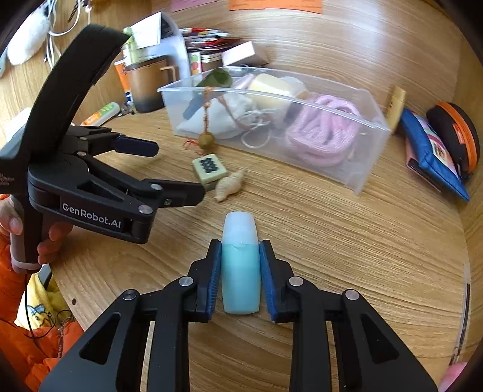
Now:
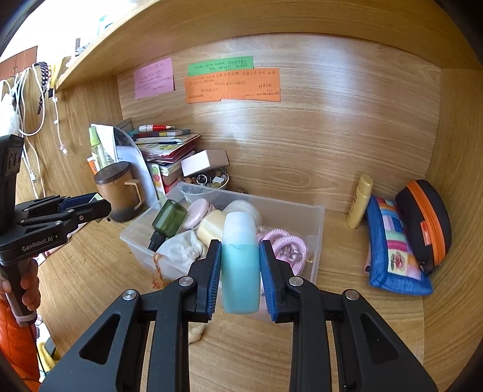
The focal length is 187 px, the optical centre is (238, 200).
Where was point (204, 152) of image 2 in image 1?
[249, 42]
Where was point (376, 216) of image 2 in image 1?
[412, 121]
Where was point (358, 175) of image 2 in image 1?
[392, 87]
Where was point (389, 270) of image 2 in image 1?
[435, 154]
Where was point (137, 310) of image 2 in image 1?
on the gripper
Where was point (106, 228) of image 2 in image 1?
[130, 119]
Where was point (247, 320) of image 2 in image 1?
[305, 176]
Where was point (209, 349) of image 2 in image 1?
[262, 205]
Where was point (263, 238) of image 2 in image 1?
[317, 98]
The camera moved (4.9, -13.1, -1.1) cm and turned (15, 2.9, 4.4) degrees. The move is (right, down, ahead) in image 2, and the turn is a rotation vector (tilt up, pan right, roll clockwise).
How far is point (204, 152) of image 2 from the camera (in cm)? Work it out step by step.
Match in image 1: (249, 42)
Lens distortion: too large to triangulate
Depth by eye ≈ 34.0 cm
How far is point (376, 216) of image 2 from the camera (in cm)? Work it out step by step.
Match in image 1: (412, 121)
Lens distortion: too large to triangulate
Depth by eye ≈ 24.8 cm
